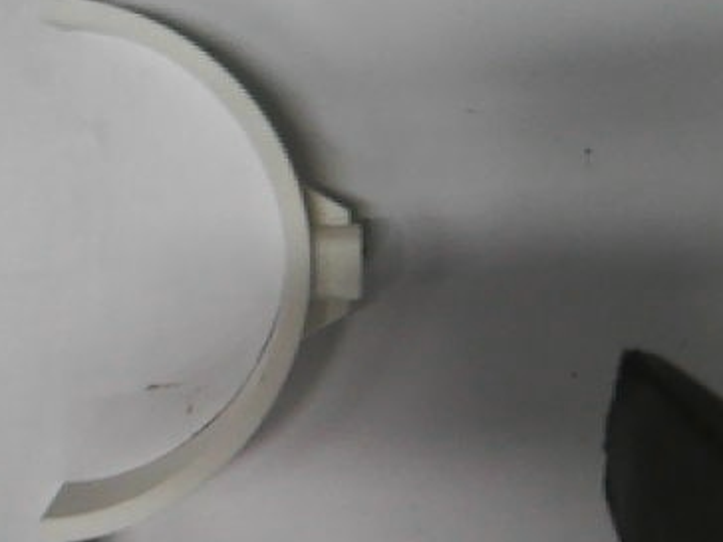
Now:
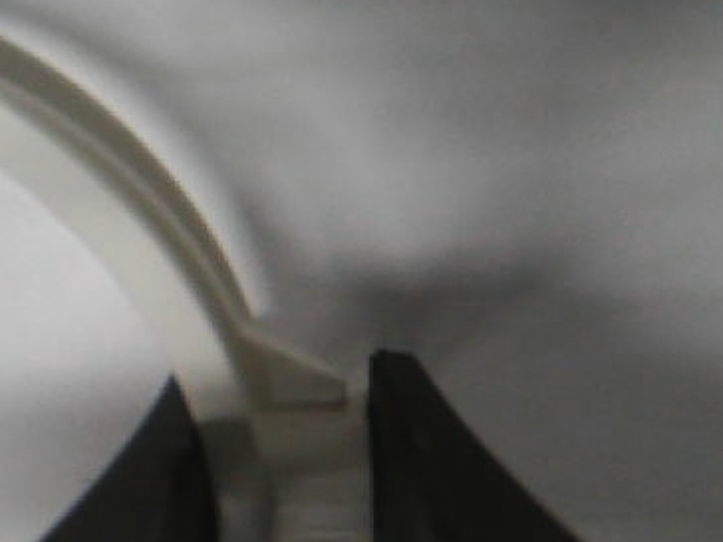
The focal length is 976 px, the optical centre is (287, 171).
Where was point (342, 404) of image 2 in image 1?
on the gripper
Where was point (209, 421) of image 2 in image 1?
on the gripper
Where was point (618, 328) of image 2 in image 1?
out of view
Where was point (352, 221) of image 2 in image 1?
out of view
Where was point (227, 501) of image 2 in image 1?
on the gripper
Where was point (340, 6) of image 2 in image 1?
out of view
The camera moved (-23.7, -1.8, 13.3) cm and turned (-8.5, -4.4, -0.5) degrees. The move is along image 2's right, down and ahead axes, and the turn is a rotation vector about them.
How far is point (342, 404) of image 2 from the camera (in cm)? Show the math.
Match in image 1: it moves with the camera, so can't triangulate
Depth by eye ≈ 10.9 cm
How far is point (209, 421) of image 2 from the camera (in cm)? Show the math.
Match in image 1: it moves with the camera, so can't triangulate
Depth by eye ≈ 9.8 cm
